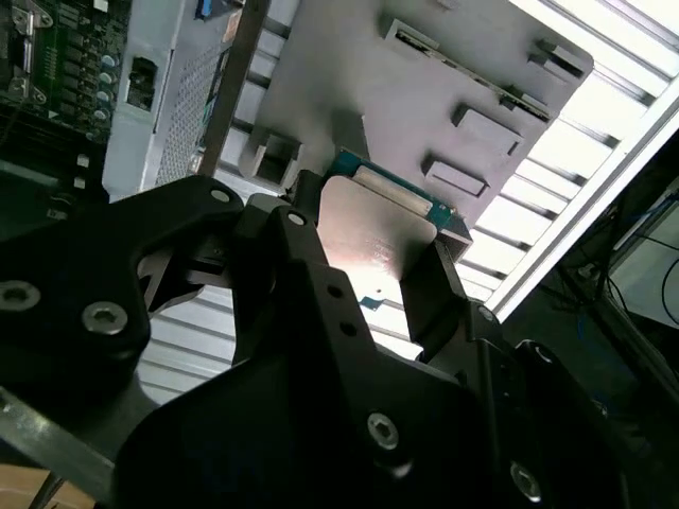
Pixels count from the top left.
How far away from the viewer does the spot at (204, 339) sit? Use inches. Approximately 18.9 inches.
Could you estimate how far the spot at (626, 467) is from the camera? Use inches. The camera is 3.2 inches from the spot at (626, 467).
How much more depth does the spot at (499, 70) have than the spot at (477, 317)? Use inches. Estimated 8.0 inches.
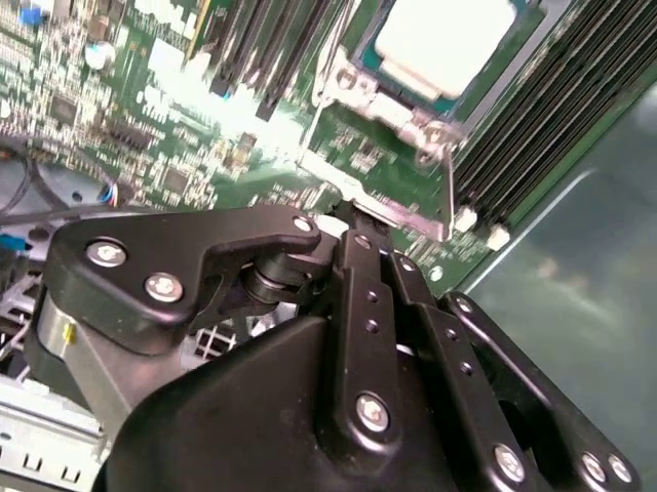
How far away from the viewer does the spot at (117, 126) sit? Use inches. Approximately 7.5 inches.
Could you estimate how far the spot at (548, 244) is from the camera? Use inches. The camera is 7.4 inches from the spot at (548, 244).
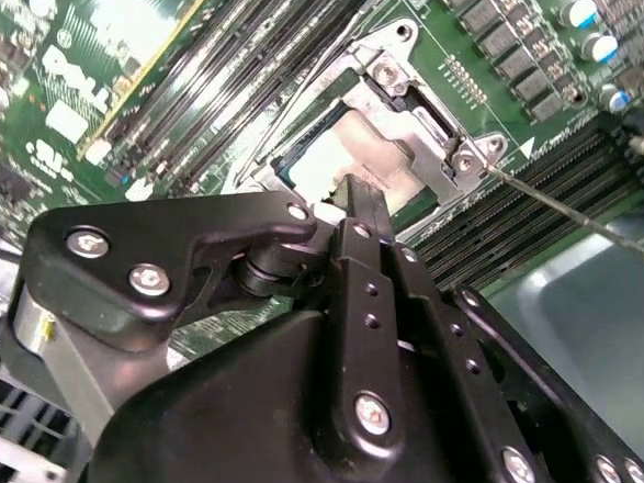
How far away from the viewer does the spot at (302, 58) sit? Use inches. Approximately 6.0 inches.
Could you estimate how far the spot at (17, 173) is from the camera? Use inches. The camera is 7.2 inches from the spot at (17, 173).
